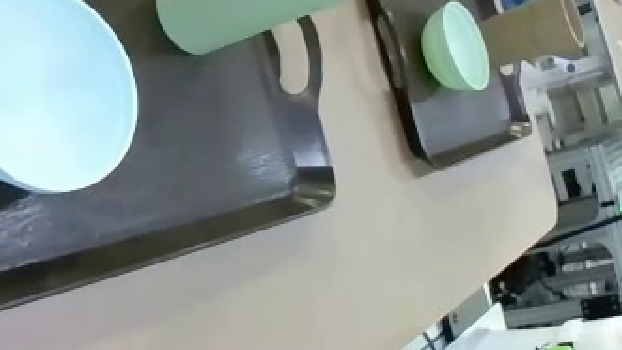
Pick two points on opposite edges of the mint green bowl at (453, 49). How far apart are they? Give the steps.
Actual size ~ 10.7 cm
Opposite edges: (440, 9), (467, 89)
Size in the image = sqrt((467 - 440)**2 + (89 - 9)**2) = 84 px
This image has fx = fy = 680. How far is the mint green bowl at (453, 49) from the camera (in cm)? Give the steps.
Depth = focal length * actual size / size in the image = 680 * 10.7 / 84 = 86.6 cm
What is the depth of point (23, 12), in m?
0.373
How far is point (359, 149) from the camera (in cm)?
75.9
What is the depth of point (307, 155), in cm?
63.4
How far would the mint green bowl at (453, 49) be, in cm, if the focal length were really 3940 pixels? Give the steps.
Depth = focal length * actual size / size in the image = 3940 * 10.7 / 84 = 501.9 cm
